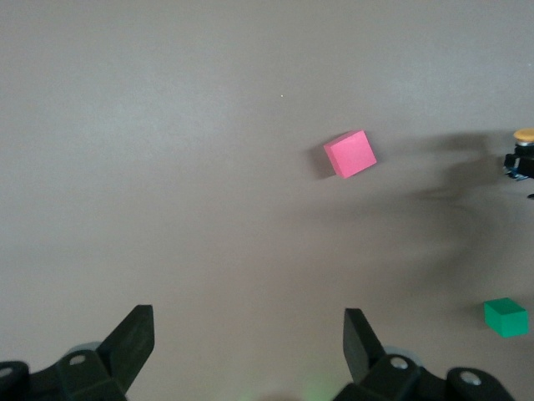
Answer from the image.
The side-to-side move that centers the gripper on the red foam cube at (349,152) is 14 cm to the right.
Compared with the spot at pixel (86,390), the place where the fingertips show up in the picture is higher.
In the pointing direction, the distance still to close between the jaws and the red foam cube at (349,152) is 37 cm.
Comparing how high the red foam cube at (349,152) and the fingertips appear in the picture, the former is higher.
